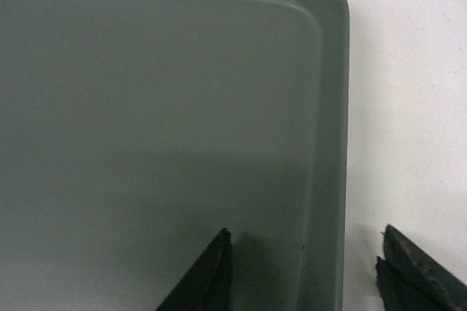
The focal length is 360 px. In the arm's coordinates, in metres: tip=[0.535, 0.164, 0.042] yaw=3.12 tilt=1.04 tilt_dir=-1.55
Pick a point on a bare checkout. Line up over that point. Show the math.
Bare checkout: at (449, 72)
Spot straight below the gripper: (301, 241)
Gap right in the image ≈ 0.059 m
Gap up in the image ≈ 0.068 m
Image right, in the arm's axes = (cos(yaw), sin(yaw)) = (cos(3.12), sin(3.12)) = (-1.000, 0.022)
Image up, in the arm's axes = (-sin(yaw), cos(yaw)) = (-0.022, -1.000)
Move = gap right × image right + gap up × image up = 0.059 × (-1.000, 0.022) + 0.068 × (-0.022, -1.000) = (-0.060, -0.067) m
Goal = tip + move = (0.535, 0.164) + (-0.060, -0.067) = (0.475, 0.097) m
Distance to move = √((-0.060)² + (-0.067)²) = 0.090 m
Lined up before the move (within 0.02 m)? 0.090 ≥ 0.02, so no
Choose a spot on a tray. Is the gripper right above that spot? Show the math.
Tray: at (141, 99)
Spot straight below the gripper: (301, 241)
Gap right in the image ≈ -0.058 m
Gap up in the image ≈ 0.052 m
Image right, in the arm's axes = (cos(yaw), sin(yaw)) = (cos(3.12), sin(3.12)) = (-1.000, 0.022)
Image up, in the arm's axes = (-sin(yaw), cos(yaw)) = (-0.022, -1.000)
Move = gap right × image right + gap up × image up = -0.058 × (-1.000, 0.022) + 0.052 × (-0.022, -1.000) = (0.057, -0.053) m
Goal = tip + move = (0.535, 0.164) + (0.057, -0.053) = (0.592, 0.111) m
Distance to move = √(0.057² + (-0.053)²) = 0.078 m
Lined up (within 0.02 m)? 0.078 ≥ 0.02, so no
